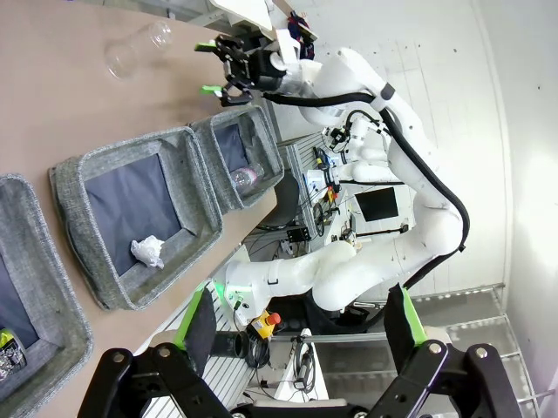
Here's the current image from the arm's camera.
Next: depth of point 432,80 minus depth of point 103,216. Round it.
2.5 m
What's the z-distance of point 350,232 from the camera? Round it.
2.7 m
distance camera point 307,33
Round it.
2.4 m
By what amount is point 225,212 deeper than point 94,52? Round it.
0.3 m
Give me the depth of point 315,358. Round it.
1.3 m
